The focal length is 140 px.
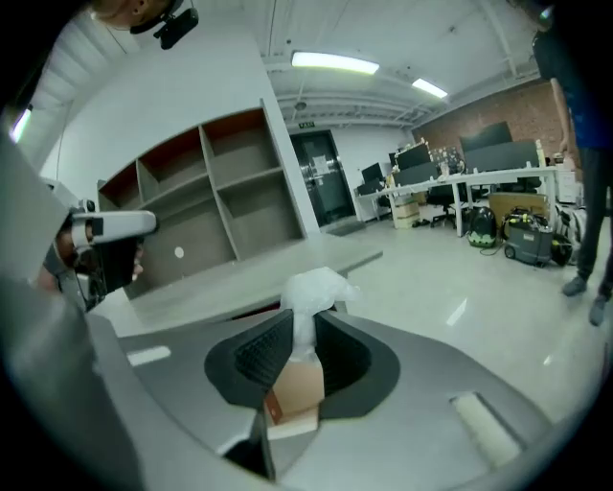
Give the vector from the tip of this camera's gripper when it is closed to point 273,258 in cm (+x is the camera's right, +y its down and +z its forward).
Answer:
(-8.9, -0.5, 29.7)

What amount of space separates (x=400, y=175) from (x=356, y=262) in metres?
2.385

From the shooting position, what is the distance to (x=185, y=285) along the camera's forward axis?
39.9cm

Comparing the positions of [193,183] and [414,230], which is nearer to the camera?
[193,183]

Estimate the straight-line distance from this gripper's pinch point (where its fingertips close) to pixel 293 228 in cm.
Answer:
54.4

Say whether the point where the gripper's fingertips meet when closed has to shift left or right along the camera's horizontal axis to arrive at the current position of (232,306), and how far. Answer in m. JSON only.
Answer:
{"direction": "left", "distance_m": 0.107}

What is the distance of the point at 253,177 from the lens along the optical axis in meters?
0.459

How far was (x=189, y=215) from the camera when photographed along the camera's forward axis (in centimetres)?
51.9

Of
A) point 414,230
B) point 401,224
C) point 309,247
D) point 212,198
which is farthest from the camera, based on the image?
point 401,224

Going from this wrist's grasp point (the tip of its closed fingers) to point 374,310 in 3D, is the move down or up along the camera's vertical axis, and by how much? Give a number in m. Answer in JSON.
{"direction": "down", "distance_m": 0.447}

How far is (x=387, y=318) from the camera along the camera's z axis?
32.46 inches

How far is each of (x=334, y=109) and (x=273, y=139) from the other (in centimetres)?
333.5

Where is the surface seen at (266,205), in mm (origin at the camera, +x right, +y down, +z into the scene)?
(-173, -154, 599)

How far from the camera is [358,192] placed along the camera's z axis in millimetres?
3110

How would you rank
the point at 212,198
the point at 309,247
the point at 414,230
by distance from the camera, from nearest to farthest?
the point at 309,247 → the point at 212,198 → the point at 414,230

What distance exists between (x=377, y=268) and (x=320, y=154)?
2.917m

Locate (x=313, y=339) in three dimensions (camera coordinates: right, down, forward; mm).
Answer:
(5, 74, 97)

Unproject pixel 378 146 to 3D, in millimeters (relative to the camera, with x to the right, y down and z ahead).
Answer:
(1909, -2540, 3225)

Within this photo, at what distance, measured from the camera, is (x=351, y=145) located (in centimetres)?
313.8

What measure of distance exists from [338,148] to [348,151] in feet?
0.824

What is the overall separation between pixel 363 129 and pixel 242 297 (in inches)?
176.12

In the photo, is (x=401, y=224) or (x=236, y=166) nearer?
(x=236, y=166)

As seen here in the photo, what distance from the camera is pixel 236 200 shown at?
0.563m

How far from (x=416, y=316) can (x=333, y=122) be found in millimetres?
3740

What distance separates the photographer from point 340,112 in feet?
8.663

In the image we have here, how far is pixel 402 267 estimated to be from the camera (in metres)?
1.286

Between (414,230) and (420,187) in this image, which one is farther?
(414,230)
